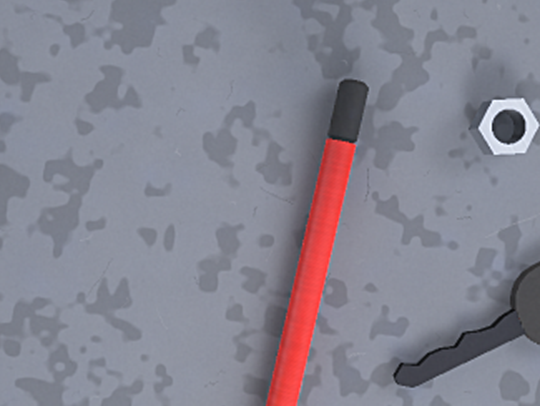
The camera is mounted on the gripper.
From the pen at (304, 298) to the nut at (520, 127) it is 7 cm.
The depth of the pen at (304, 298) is 19 cm.
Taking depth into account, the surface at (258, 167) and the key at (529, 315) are 8 cm apart.
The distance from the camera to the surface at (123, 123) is 19 cm.
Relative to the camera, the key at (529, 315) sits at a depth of 20 cm.
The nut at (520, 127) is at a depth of 20 cm.
